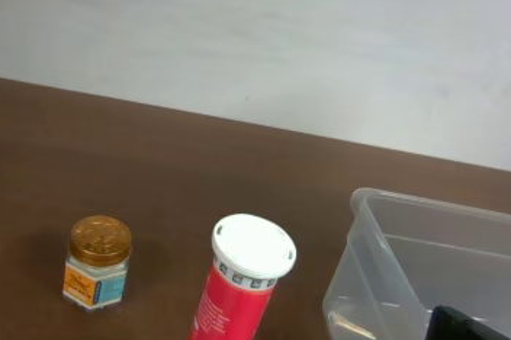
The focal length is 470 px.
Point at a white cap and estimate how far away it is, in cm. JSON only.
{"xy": [251, 244], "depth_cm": 18.1}
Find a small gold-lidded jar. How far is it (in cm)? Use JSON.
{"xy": [100, 234], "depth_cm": 30.0}
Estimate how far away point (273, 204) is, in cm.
48.6
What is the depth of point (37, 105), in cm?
55.6
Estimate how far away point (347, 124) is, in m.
0.663
